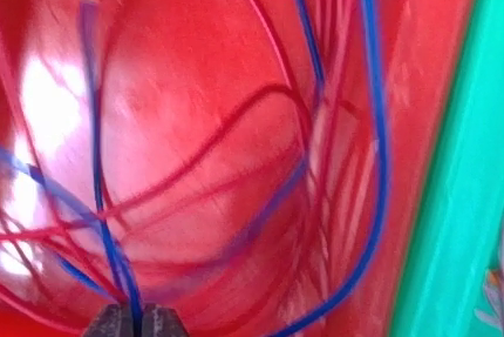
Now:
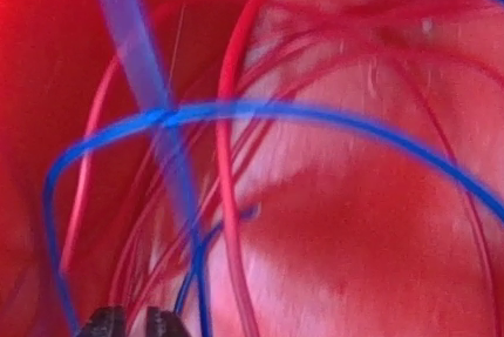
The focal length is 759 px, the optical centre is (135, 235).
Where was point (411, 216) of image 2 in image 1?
[189, 25]
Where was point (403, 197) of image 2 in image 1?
[180, 9]
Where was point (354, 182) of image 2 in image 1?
[138, 1]
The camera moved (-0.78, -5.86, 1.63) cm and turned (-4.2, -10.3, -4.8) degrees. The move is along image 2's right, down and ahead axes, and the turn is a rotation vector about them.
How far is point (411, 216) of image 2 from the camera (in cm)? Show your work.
In image 1: (189, 25)
Lens distortion: small
With the camera's turn undone = (189, 25) rotated by (4.2, 10.3, 4.8) degrees = (353, -33)
Shift in y = -33 − 216 = -249 px
Pixels from centre = -33 − 235 = -268 px
Depth = (focal length × move down − pixels from centre × move ahead) ÷ shift = (759 × (-5.86) − (-268) × 1.63) ÷ (-249) = (-4447.74 − (-436.84)) ÷ (-249) = -4010.9 ÷ (-249) = 16.1 cm
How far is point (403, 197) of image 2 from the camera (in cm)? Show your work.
In image 1: (180, 9)
Lens distortion: small
With the camera's turn undone = (180, 9) rotated by (4.2, 10.3, 4.8) degrees = (345, -50)
Shift in y = -50 − 197 = -247 px
Pixels from centre = -50 − 235 = -285 px
Depth = (focal length × move down − pixels from centre × move ahead) ÷ shift = (759 × (-5.86) − (-285) × 1.63) ÷ (-247) = (-4447.74 − (-464.55)) ÷ (-247) = -3983.19 ÷ (-247) = 16.1 cm
